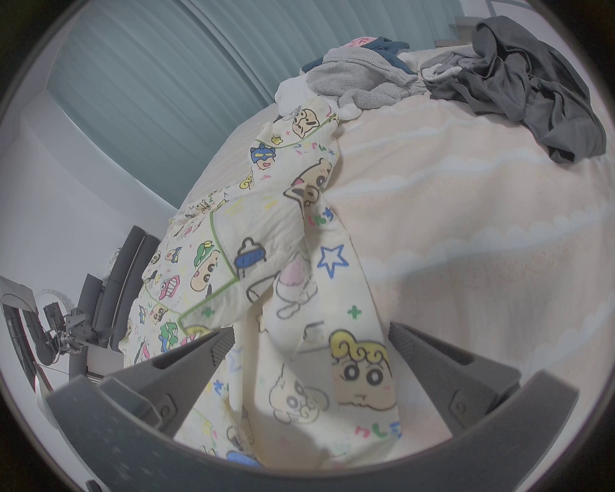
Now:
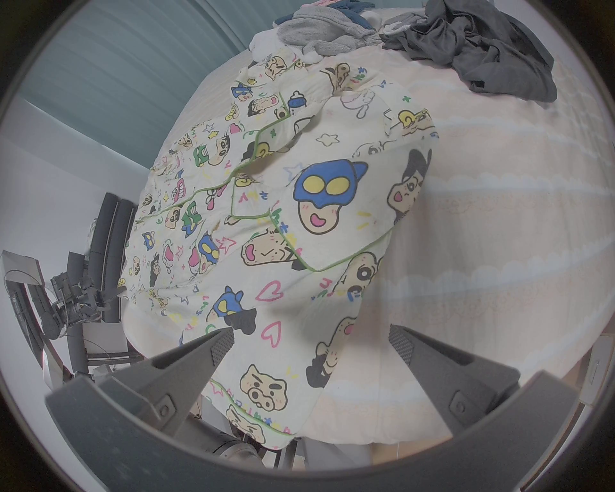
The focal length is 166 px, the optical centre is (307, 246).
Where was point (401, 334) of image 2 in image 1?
on the gripper
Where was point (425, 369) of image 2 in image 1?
on the gripper
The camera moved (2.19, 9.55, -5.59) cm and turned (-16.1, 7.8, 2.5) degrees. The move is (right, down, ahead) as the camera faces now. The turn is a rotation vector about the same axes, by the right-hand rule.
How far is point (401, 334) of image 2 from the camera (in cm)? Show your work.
Same point in image 1: it moves with the camera, so can't triangulate
Depth ≈ 7.7 cm
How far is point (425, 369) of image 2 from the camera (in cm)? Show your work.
Same point in image 1: it moves with the camera, so can't triangulate
Depth ≈ 5.4 cm
